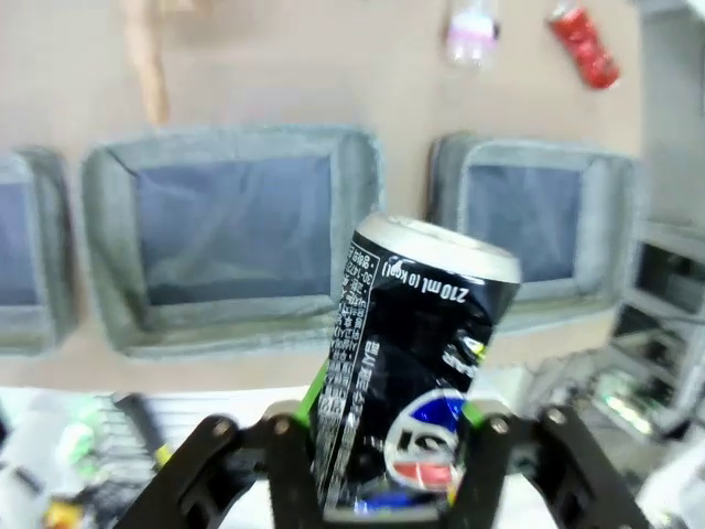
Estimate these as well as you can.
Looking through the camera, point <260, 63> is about 374 mm away.
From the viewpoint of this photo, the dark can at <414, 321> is 100 mm away.
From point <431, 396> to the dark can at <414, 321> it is 24 mm.
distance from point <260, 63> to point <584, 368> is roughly 2103 mm
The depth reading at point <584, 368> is 1842 mm.
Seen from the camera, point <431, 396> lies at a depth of 106 mm.
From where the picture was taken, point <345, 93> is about 404 mm away.
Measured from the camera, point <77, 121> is 342 mm away.
